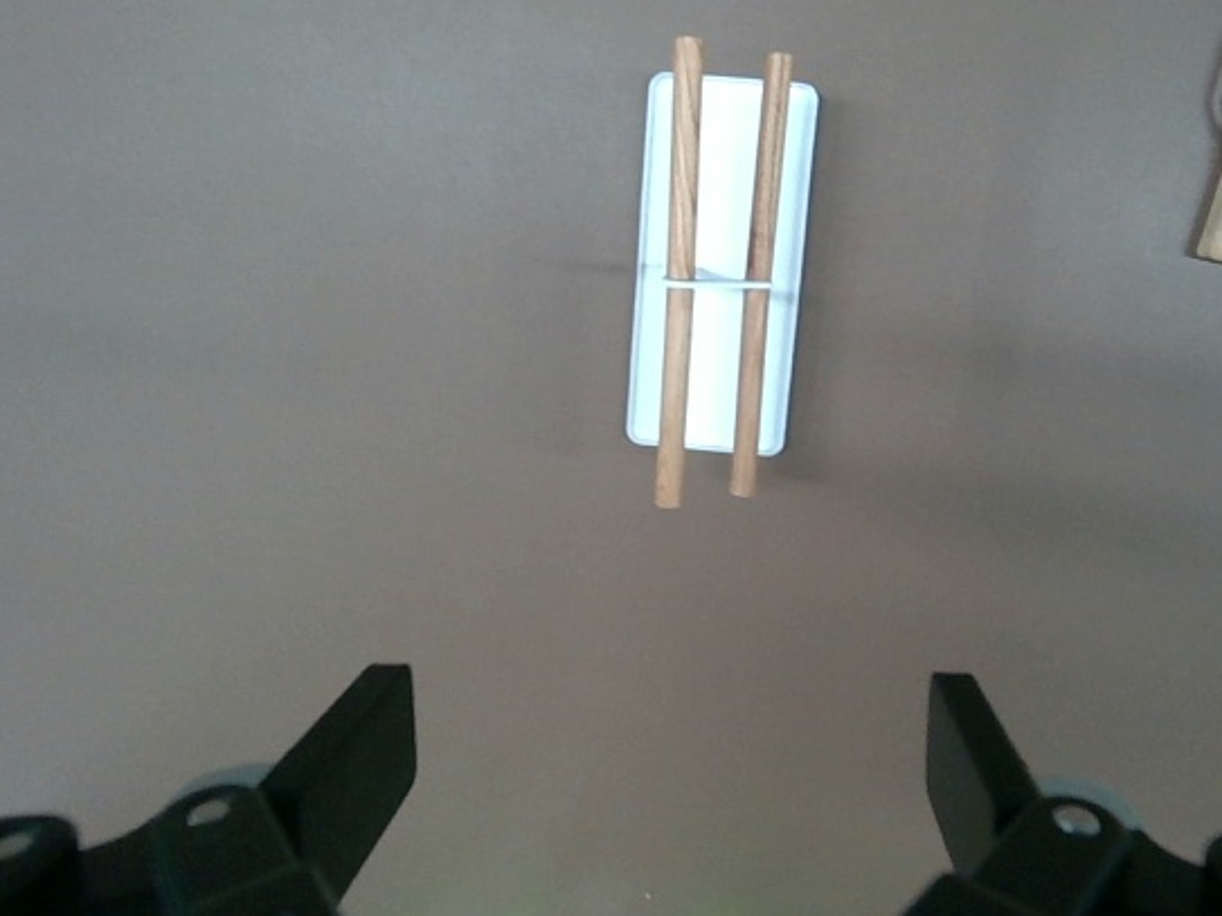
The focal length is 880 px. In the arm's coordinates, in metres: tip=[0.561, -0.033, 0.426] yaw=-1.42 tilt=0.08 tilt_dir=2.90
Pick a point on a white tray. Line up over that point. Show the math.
White tray: at (728, 100)
Spot straight below the gripper: (730, 390)
Error right in the picture ≈ 0.001 m
Error up in the picture ≈ 0.181 m
Picture right, in the arm's axes = (cos(yaw), sin(yaw)) = (cos(-1.42), sin(-1.42)) = (0.150, -0.989)
Picture up, in the arm's axes = (-sin(yaw), cos(yaw)) = (0.989, 0.150)
Move = error right × picture right + error up × picture up = 0.001 × (0.150, -0.989) + 0.181 × (0.989, 0.150) = (0.179, 0.026) m
Target = tip + move = (0.561, -0.033) + (0.179, 0.026) = (0.740, -0.007) m
Distance to move = √(0.179² + 0.026²) = 0.181 m
Lined up already (within 0.02 m)? 0.181 ≥ 0.02, so no
